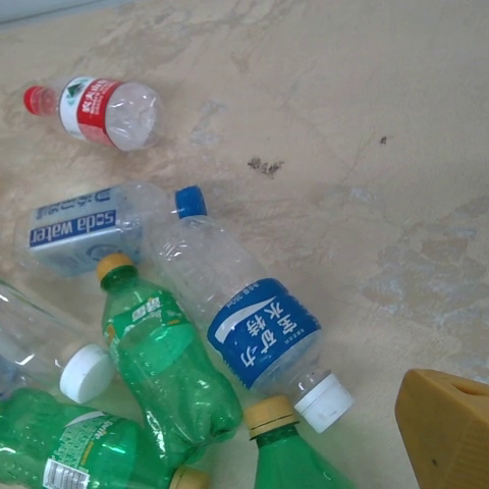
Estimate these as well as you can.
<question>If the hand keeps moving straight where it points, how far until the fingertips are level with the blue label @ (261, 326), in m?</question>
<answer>0.121m.</answer>
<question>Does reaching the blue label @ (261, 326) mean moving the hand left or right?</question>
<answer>Right.</answer>
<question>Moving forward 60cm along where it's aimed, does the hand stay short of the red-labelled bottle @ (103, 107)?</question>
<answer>No.</answer>
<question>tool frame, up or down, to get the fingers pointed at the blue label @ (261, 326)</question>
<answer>Down.</answer>
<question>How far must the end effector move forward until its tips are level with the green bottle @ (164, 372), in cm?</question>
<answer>12.0cm.</answer>
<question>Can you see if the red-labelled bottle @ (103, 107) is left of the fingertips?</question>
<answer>Yes.</answer>
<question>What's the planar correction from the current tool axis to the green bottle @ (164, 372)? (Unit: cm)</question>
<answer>2.0cm left; 11.4cm down.</answer>
